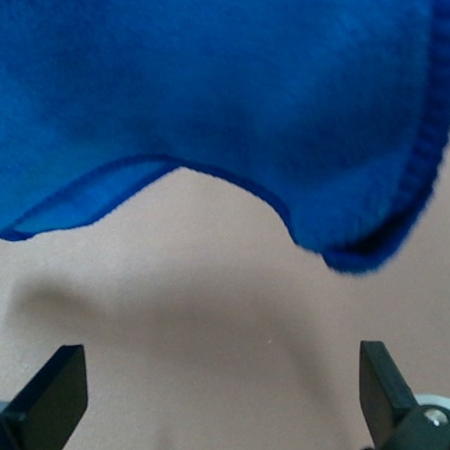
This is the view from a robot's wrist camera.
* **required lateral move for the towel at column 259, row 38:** right
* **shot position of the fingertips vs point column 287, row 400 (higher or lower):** higher
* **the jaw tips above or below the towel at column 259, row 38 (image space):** below
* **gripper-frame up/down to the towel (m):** 0.10 up
